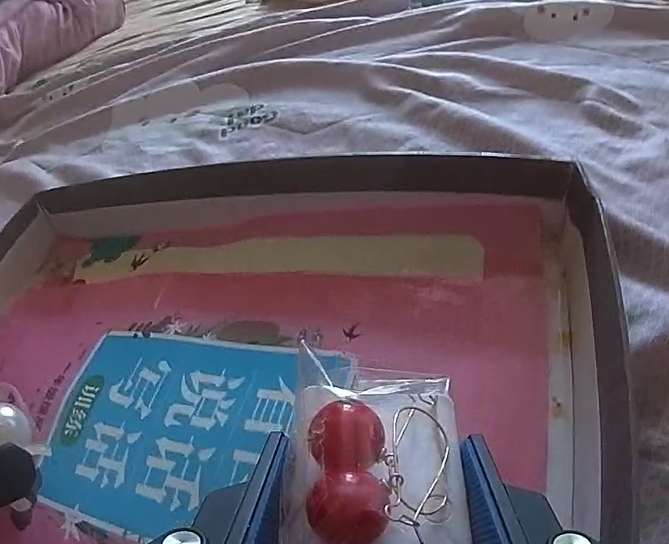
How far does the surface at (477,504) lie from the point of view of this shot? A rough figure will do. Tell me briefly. In camera coordinates, the surface at (477,504) has a depth of 0.09 m.
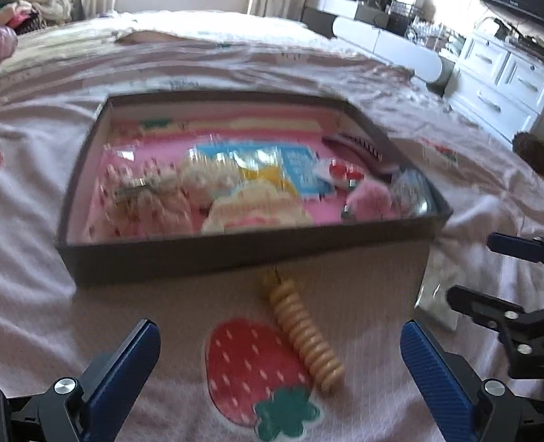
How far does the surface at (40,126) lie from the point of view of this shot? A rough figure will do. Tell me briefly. In camera coordinates, the surface at (40,126) has a depth of 0.29 m.
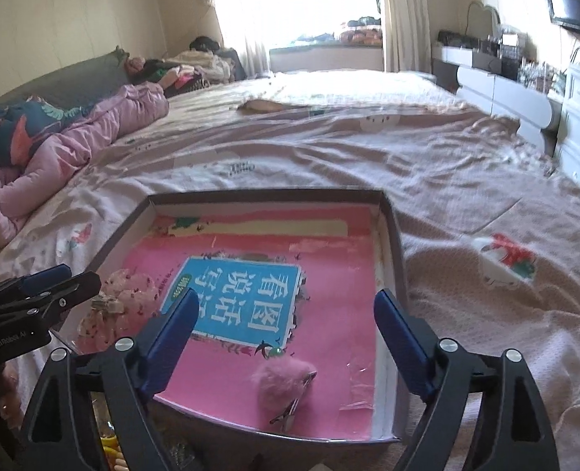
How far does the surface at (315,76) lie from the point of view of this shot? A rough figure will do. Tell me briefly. In camera coordinates, the surface at (315,76) has a depth of 1.23 m.
